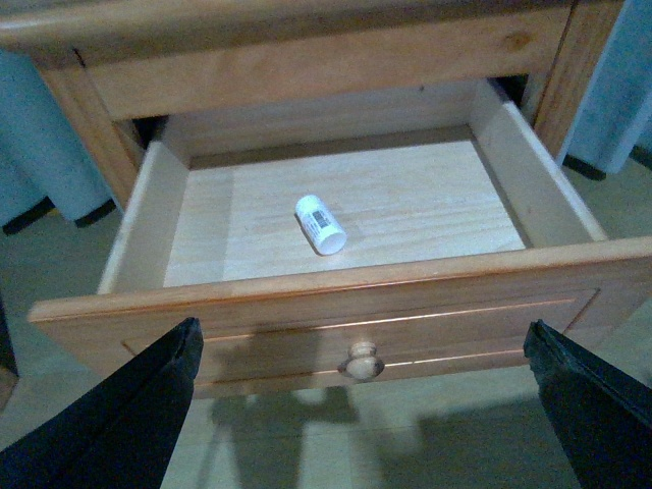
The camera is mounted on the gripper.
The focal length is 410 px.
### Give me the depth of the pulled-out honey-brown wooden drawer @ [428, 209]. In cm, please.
Approx. 41.8 centimeters

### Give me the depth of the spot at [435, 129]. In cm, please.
Approx. 49.8 centimeters

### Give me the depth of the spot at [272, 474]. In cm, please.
Approx. 51.8 centimeters

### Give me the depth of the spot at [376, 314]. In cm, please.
Approx. 25.0 centimeters

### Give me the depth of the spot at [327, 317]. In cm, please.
Approx. 24.8 centimeters

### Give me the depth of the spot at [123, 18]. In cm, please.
Approx. 27.6 centimeters

